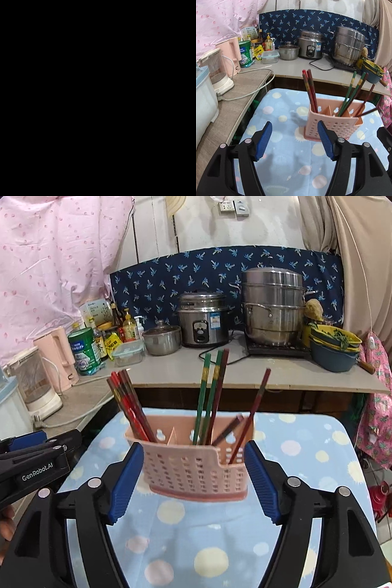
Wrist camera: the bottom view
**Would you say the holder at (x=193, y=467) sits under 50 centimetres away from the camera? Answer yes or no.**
Yes.

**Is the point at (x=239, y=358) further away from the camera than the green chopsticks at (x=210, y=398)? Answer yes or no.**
Yes.

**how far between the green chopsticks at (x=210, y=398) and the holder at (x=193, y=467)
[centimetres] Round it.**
The Euclidean distance from the green chopsticks at (x=210, y=398) to the holder at (x=193, y=467) measures 10 centimetres.

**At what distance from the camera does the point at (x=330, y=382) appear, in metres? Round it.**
The point at (x=330, y=382) is at a depth of 0.53 metres.

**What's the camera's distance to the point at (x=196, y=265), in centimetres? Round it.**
From the lens, the point at (x=196, y=265) is about 88 centimetres away.

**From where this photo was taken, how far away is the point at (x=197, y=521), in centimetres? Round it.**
Looking through the camera, the point at (x=197, y=521) is about 26 centimetres away.

